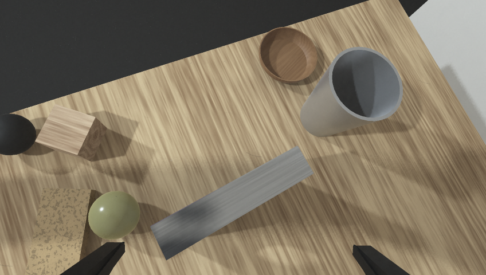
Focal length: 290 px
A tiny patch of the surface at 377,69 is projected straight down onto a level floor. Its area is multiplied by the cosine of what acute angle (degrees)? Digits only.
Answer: 84
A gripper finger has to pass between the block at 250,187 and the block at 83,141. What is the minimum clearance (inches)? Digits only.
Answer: 3.7
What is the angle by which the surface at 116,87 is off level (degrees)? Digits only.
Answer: 0
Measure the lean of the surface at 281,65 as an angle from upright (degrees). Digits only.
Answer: 90
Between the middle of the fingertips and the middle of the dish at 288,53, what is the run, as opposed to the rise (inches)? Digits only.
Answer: 8.3
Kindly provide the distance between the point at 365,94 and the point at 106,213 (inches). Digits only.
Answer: 10.6
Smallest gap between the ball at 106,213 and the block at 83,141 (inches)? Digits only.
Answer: 1.6
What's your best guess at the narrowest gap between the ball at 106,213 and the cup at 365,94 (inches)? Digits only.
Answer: 7.6
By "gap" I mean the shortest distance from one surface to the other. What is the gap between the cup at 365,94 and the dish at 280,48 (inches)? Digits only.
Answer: 0.8
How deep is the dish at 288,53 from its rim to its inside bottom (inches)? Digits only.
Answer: 0.6
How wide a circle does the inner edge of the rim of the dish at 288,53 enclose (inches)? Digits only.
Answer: 2.7
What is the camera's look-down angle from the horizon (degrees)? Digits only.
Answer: 73
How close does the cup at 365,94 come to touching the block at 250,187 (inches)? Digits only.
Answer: 2.2
